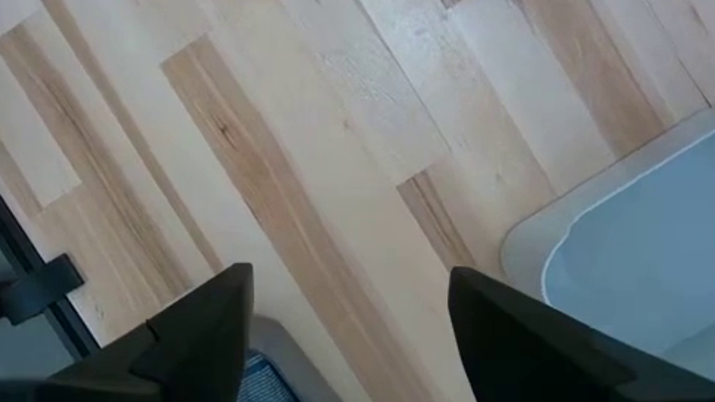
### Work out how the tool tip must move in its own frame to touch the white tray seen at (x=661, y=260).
right 8.7 inches / down 3.5 inches / forward 7.1 inches

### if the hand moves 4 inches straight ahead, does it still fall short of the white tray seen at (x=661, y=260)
yes

